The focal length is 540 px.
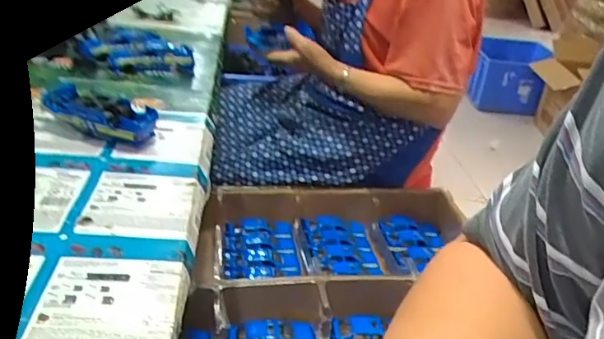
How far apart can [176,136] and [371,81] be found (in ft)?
1.555

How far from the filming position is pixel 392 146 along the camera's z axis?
114.1 cm

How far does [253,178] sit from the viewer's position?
3.865 ft

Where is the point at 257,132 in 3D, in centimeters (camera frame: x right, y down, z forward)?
(-11.4, -9.3, 137.4)

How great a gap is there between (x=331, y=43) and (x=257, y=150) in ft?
1.074

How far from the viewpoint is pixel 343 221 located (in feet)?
3.685

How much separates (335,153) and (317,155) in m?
0.041

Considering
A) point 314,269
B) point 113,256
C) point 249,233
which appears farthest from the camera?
point 249,233

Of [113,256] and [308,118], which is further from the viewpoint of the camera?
[308,118]

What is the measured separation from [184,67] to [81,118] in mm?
376

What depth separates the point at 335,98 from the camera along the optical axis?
125.5 centimetres

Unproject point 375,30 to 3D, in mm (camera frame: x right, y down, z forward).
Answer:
(157, -296, 1152)

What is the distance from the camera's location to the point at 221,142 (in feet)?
4.477

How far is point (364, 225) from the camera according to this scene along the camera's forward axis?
112.0cm

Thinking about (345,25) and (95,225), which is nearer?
(95,225)

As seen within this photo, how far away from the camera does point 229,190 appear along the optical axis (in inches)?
45.38

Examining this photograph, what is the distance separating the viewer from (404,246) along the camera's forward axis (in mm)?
1028

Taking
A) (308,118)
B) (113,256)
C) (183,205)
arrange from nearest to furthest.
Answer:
(113,256) → (183,205) → (308,118)

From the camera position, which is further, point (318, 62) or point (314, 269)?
point (318, 62)

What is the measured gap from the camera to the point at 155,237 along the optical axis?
1.631 ft

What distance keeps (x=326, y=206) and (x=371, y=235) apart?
4.60 inches

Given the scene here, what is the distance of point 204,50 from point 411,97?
1.496ft

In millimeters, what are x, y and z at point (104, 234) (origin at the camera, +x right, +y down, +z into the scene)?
(-182, 60, 498)
